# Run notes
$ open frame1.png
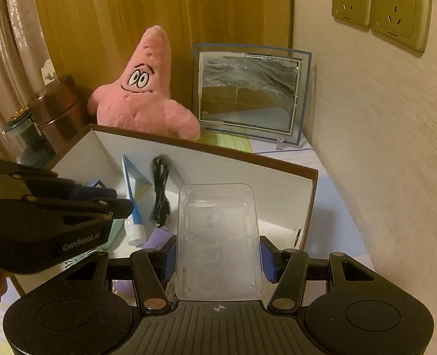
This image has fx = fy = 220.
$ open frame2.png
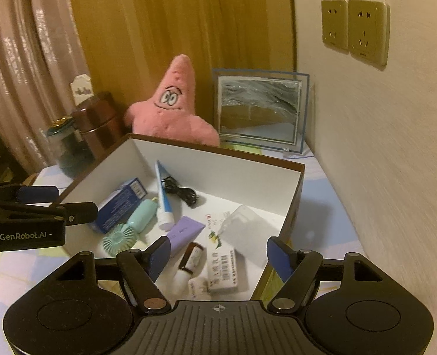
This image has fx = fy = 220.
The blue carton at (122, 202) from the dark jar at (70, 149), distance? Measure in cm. 27.9 cm
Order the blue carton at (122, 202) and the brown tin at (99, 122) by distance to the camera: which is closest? the blue carton
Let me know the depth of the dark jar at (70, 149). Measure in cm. 48.1 cm
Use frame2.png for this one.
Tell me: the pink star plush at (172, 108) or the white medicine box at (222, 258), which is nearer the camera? the white medicine box
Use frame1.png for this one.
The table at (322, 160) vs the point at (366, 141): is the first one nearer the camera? no
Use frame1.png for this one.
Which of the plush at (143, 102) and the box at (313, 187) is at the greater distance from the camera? the plush
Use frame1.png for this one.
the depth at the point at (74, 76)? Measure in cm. 35.5 cm
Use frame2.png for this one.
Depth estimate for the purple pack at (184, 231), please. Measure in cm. 34.9 cm
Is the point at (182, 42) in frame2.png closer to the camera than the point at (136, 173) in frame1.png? no
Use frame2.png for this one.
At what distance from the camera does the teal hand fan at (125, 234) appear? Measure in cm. 33.3 cm
